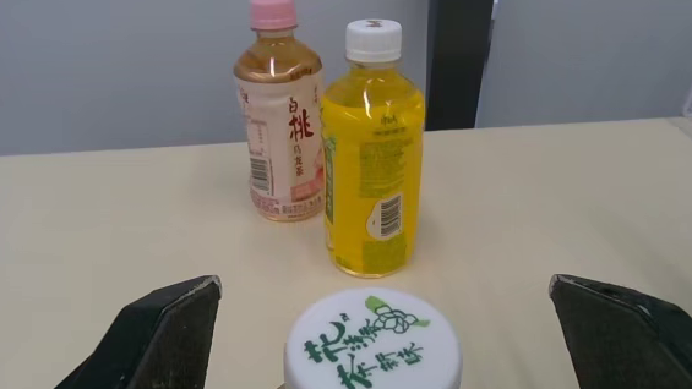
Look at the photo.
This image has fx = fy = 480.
Could you check which is nearer to the camera, the amber plastic tea bottle near (278, 74) or the yellow bottle near (371, 109)?
yellow bottle
What's the overall length of the yellow bottle near (371, 109)? Answer in cm. No need to be exact. Digits only.
15
I'd like the distance from the camera to the cap near (374, 357). Answer in cm. No need to be exact. Digits only.
8
Is the yellow bottle near (371, 109) small enough across to fit a 3 cm opening?
no
